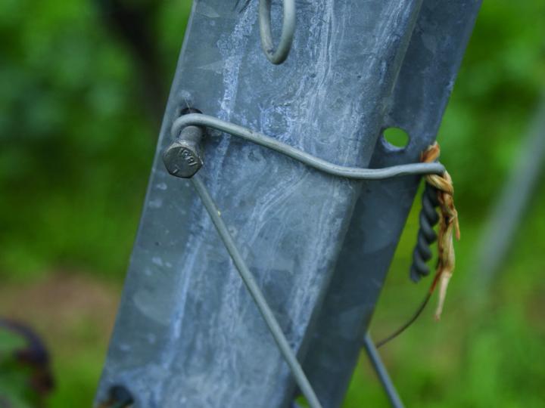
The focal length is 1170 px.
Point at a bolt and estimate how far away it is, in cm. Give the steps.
Pixel: (185, 153)
Edge pixels: (175, 176), (195, 126)
Span in pixels = sqrt((195 - 175)^2 + (176 - 126)^2) = 54 px
Physical span ≈ 1.5 cm
Distance from the camera = focal length * physical span / span in pixels = 1170 * 1.5 / 54 = 32.5 cm
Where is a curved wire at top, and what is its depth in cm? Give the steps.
Pixel: (303, 154)
Edge pixels: (175, 120), (443, 172)
Span in pixels = sqrt((443 - 175)^2 + (172 - 120)^2) = 273 px
Physical span ≈ 7.8 cm
Distance from the camera = focal length * physical span / span in pixels = 1170 * 7.8 / 273 = 33.4 cm
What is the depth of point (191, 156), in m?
0.329
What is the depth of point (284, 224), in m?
0.348
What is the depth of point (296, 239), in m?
0.349
